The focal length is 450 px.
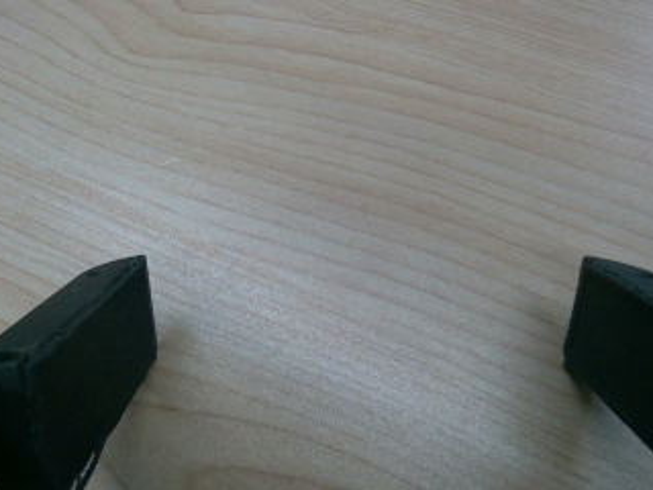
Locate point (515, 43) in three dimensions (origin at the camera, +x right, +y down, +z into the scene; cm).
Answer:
(6.1, -6.5, 14.3)

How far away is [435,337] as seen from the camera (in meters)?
0.10

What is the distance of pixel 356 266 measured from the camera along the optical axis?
0.11m

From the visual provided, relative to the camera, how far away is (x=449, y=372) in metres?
0.10

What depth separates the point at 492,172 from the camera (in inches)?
4.72

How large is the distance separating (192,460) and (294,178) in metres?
0.07

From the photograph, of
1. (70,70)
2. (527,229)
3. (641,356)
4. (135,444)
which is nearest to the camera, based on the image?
(641,356)

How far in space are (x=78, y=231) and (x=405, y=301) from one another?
0.08 meters

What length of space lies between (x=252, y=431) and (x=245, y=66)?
10.6 cm

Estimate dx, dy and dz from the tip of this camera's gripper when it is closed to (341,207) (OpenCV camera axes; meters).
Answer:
(-0.003, -0.016, 0.002)

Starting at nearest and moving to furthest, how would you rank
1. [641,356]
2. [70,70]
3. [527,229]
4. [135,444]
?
[641,356] < [135,444] < [527,229] < [70,70]

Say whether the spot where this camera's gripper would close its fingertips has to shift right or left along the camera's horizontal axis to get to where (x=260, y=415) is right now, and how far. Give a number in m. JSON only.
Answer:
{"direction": "left", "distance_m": 0.021}

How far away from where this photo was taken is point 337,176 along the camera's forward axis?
0.390 ft

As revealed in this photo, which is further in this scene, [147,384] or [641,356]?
[147,384]

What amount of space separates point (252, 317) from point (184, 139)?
57 millimetres

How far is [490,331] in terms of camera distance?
3.95 inches

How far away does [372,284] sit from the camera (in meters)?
0.10

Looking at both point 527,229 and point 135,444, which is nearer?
point 135,444

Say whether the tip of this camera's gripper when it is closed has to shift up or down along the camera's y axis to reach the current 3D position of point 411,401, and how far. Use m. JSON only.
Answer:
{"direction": "down", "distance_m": 0.026}

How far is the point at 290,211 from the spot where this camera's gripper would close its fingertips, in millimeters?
22

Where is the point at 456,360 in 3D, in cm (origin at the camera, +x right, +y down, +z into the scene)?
(2.8, 2.5, 9.7)

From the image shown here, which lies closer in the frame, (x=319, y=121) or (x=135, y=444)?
(x=135, y=444)

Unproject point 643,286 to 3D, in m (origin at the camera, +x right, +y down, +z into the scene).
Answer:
(0.050, 0.007, 0.070)

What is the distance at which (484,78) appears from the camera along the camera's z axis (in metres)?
0.14

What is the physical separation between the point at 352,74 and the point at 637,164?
0.276ft

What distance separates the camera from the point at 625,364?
0.07 m

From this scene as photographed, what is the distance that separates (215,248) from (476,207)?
67mm
